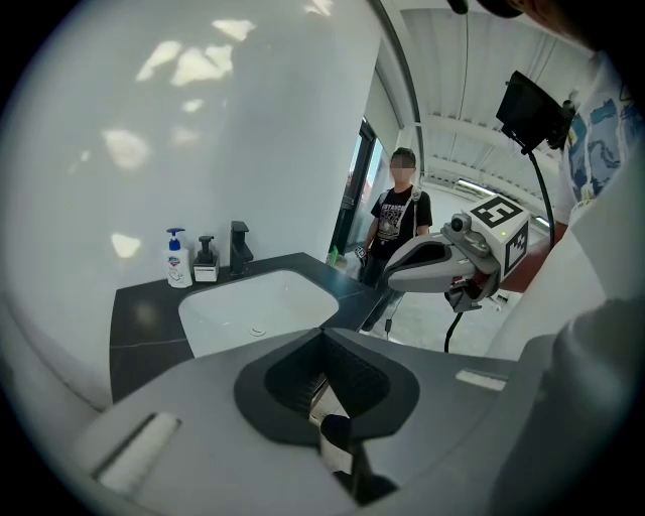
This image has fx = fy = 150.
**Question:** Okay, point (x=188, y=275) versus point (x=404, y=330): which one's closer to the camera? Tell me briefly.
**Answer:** Point (x=188, y=275), I think.

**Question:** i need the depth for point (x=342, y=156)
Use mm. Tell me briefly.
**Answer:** Approximately 789 mm.

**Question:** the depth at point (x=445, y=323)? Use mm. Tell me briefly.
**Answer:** Roughly 1781 mm from the viewpoint.

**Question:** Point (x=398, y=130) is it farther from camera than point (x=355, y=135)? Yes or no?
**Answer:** Yes

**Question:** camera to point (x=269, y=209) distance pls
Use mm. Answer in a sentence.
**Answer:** It's roughly 582 mm from the lens.

